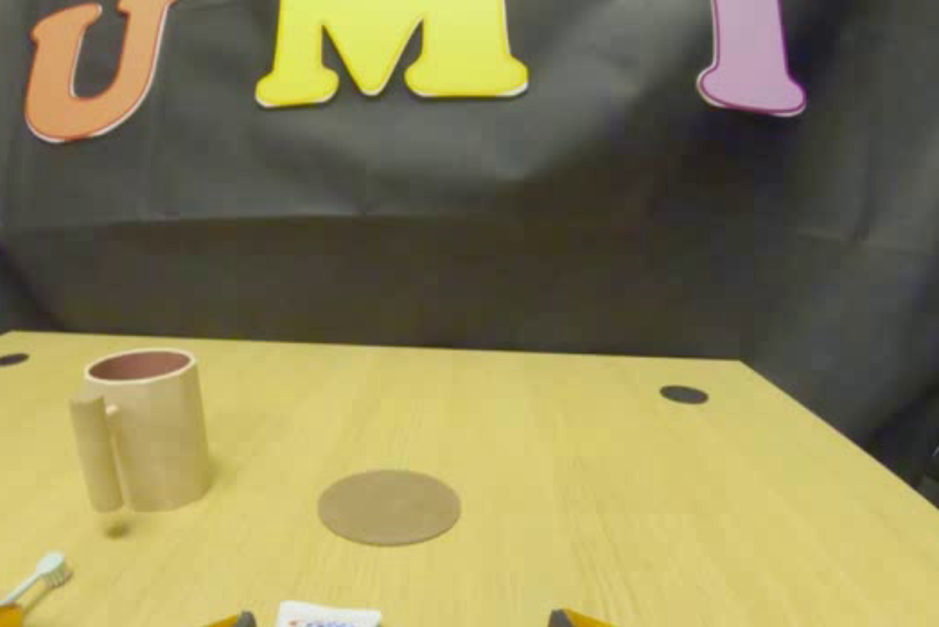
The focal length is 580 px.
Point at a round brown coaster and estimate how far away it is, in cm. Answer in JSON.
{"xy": [388, 505], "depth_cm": 37.5}
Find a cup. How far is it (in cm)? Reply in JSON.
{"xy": [142, 439], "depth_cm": 33.9}
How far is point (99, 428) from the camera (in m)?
0.298
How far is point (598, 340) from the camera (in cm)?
72.0
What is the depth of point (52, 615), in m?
0.240
